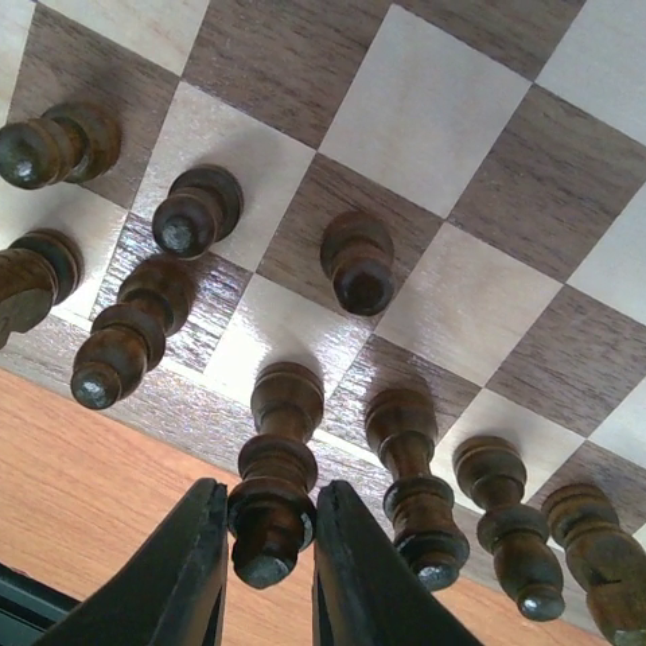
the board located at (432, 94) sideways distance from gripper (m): right: 0.029
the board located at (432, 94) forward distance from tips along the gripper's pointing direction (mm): 41
